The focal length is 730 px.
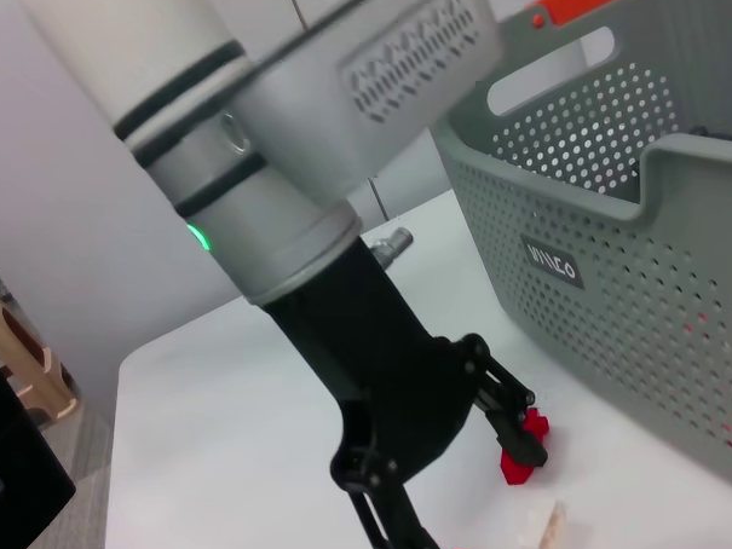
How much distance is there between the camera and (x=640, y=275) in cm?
32.3

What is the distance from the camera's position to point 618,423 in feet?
1.389

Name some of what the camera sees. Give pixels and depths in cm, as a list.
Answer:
- black label [552, 261]: 39.7 cm

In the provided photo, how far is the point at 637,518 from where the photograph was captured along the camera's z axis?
36.6 centimetres

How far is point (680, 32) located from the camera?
55.2 cm

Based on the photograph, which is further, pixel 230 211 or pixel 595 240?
pixel 595 240

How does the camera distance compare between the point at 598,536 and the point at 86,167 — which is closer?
the point at 598,536

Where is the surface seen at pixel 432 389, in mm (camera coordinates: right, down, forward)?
(29, 50, 318)

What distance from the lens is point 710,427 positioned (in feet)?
1.115

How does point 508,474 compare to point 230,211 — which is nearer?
point 230,211

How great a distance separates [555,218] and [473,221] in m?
0.144

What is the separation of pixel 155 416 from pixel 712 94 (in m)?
0.532

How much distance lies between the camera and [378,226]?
2.654ft

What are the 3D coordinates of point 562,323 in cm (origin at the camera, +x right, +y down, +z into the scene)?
(11.5, 2.9, 43.1)

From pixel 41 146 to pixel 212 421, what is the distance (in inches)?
13.25

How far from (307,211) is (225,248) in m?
0.035

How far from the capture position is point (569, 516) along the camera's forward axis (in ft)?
1.257

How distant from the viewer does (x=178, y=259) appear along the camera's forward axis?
806mm
